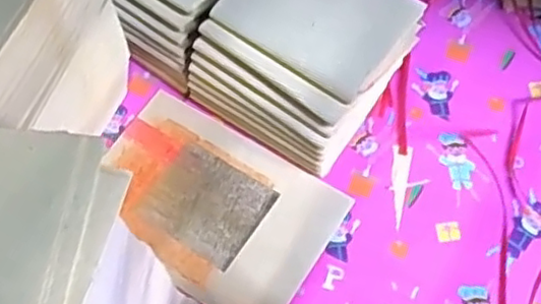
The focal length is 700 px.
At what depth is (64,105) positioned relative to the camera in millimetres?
541

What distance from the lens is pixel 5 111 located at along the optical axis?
0.481 meters

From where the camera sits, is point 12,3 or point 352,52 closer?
point 12,3

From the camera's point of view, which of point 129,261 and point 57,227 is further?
point 129,261

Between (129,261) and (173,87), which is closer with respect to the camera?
(129,261)

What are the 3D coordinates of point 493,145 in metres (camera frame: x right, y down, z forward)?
(0.216, -0.006, 0.664)

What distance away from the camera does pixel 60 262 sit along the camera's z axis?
13.87 inches

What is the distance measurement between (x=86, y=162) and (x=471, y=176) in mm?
402

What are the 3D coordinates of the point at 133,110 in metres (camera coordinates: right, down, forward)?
(-0.136, -0.042, 0.701)

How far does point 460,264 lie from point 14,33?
0.415 metres

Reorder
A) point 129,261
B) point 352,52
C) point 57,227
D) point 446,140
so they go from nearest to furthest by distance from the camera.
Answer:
point 57,227, point 129,261, point 352,52, point 446,140

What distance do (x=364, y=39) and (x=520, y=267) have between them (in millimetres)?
249

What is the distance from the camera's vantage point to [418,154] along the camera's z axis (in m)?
0.665

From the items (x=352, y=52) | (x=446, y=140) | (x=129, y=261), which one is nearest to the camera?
(x=129, y=261)

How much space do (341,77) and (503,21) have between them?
23.9cm

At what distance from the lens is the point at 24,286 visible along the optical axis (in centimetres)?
34.9

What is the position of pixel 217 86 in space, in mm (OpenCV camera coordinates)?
(-50, -61, 650)

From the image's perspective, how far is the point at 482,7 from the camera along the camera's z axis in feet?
2.367

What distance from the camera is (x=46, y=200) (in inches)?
14.31

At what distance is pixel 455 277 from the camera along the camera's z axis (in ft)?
2.025

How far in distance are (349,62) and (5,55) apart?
0.888 ft

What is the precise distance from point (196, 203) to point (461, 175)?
0.822 ft

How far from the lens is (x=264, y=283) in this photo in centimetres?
61.9
